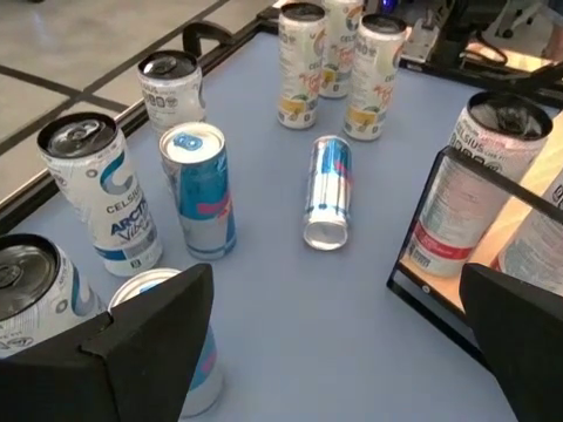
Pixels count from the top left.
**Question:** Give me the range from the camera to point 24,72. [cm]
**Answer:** 220.0cm

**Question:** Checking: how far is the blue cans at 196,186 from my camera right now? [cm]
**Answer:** 31.4cm

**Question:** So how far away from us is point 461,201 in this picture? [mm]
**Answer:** 264mm

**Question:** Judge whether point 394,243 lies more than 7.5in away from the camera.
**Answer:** yes

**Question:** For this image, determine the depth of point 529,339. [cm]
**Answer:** 7.6cm

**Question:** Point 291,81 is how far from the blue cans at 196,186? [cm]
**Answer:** 23.6cm

